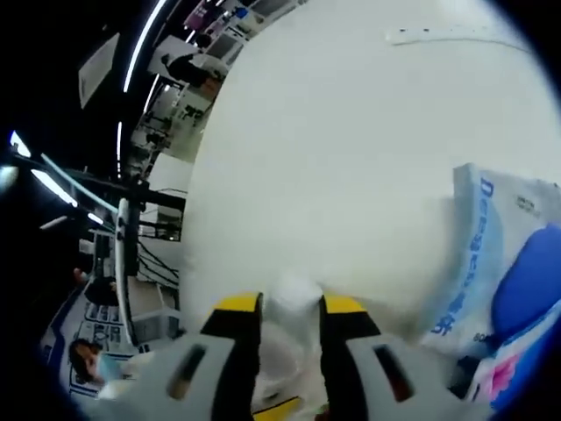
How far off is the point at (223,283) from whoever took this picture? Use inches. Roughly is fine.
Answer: It's 9 inches away.
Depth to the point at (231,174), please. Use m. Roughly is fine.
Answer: About 0.26 meters.
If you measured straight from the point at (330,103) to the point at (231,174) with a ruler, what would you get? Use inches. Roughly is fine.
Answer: It comes to 7 inches.
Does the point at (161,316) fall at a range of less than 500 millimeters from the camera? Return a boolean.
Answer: False
